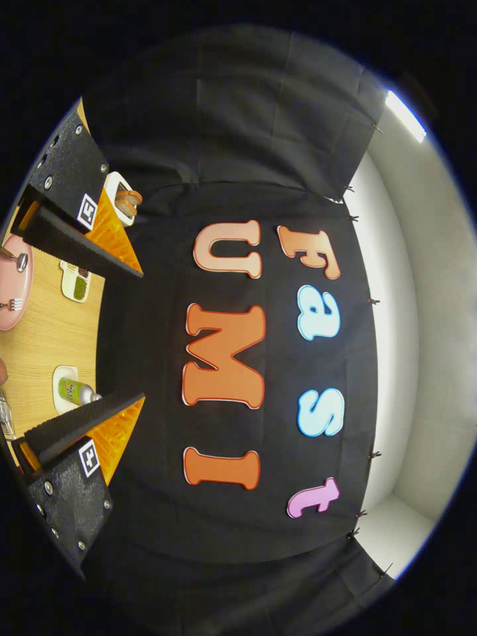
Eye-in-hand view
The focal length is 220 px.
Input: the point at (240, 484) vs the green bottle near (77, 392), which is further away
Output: the point at (240, 484)
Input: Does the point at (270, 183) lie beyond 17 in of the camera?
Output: yep
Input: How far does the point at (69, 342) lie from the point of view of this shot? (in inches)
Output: 17 in
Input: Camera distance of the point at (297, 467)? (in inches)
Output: 23 in
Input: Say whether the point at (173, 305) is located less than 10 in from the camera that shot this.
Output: nope
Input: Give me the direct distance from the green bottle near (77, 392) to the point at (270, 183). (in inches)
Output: 47 in
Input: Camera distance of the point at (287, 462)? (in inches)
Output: 24 in
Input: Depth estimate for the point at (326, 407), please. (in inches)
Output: 26 in
